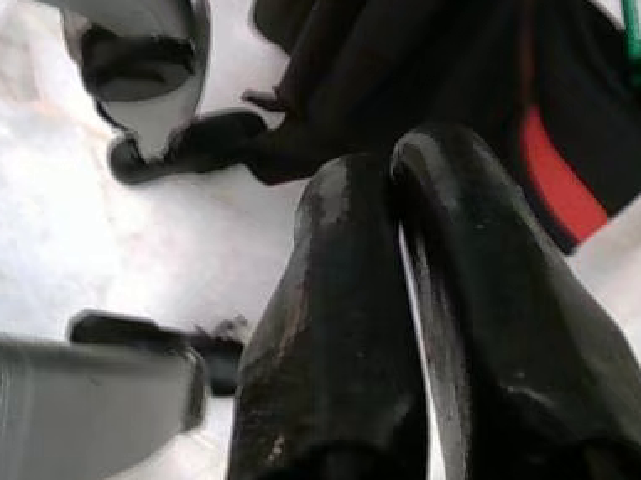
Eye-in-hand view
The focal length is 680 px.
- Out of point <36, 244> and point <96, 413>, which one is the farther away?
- Point <36, 244>.
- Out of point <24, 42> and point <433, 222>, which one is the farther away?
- Point <24, 42>.
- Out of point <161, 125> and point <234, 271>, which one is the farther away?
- Point <234, 271>.
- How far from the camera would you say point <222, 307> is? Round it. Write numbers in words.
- Seventy-nine centimetres.
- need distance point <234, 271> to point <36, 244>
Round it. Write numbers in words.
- Twenty-four centimetres.
